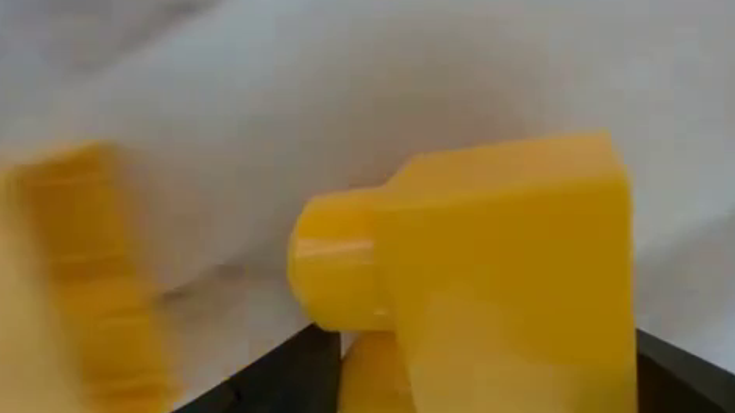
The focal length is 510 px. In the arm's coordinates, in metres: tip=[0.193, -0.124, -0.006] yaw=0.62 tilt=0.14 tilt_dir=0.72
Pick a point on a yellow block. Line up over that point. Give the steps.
Yellow block: at (502, 316)
Where the gripper would land: (473, 338)
Gap right in the picture ~ -0.002 m
Gap up in the picture ~ 0.019 m
Picture right, in the arm's axes = (cos(yaw), sin(yaw)) = (cos(0.62), sin(0.62)) = (0.814, 0.581)
Picture up, in the arm's axes = (-sin(yaw), cos(yaw)) = (-0.581, 0.814)
Move = gap right * picture right + gap up * picture up = -0.002 * (0.814, 0.581) + 0.019 * (-0.581, 0.814) = (-0.013, 0.014) m
Target = tip + move = (0.193, -0.124) + (-0.013, 0.014) = (0.180, -0.110) m
Length of the move = sqrt((-0.013)**2 + 0.014**2) = 0.019 m
Lined up before moving (within 0.02 m)? 0.019 < 0.02, so yes
